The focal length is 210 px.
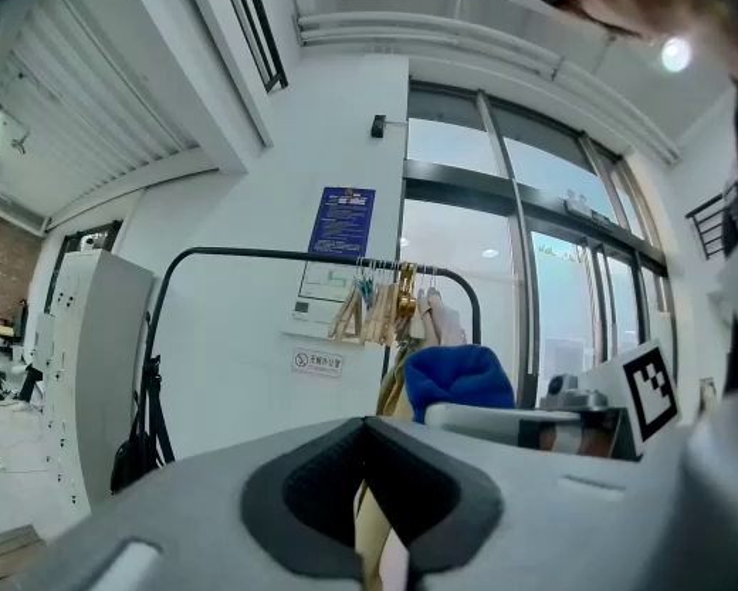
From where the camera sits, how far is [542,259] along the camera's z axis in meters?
1.44

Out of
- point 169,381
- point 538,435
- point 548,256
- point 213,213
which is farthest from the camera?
point 548,256

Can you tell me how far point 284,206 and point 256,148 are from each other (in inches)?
25.14

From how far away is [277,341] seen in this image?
99.5cm

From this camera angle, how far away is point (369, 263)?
23.89 inches

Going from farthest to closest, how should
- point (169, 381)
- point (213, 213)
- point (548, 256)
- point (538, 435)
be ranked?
point (548, 256)
point (213, 213)
point (169, 381)
point (538, 435)

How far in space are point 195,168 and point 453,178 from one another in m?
2.00

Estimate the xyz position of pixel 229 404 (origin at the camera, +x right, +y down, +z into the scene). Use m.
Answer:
(-0.736, 0.559, 0.916)

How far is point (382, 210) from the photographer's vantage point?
1134 mm

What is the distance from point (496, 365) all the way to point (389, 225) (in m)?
1.05

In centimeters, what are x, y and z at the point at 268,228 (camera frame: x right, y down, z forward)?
(-57.0, -39.6, 114.9)

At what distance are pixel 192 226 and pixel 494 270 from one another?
2149 mm

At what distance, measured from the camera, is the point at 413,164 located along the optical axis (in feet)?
5.08

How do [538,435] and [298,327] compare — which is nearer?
[538,435]

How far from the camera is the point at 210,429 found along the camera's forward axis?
87.5cm

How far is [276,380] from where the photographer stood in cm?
94.9

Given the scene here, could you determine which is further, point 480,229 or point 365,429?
point 480,229

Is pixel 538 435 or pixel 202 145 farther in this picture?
pixel 202 145

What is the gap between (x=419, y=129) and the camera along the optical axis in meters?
1.88

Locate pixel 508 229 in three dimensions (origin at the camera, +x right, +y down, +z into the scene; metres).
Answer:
(1.113, -0.545, 1.530)

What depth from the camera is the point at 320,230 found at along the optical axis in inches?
43.56

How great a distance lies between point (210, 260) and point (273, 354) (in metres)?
0.71

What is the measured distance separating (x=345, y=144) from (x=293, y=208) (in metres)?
0.59
